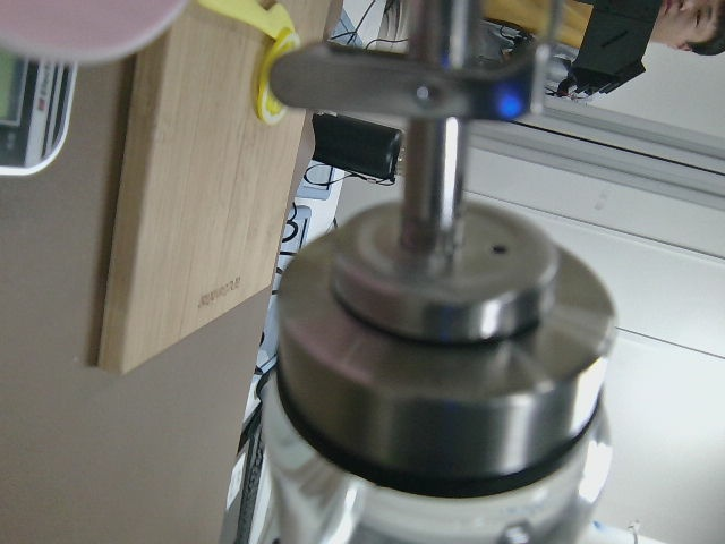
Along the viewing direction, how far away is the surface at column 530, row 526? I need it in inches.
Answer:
7.8 in
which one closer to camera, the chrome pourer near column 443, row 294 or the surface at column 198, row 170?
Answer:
the chrome pourer near column 443, row 294
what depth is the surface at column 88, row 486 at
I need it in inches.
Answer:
13.3 in
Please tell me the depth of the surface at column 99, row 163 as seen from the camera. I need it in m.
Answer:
0.263 m
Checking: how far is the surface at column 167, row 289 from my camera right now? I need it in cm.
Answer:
33.2 cm
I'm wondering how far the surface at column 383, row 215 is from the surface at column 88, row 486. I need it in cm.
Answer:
27.8 cm
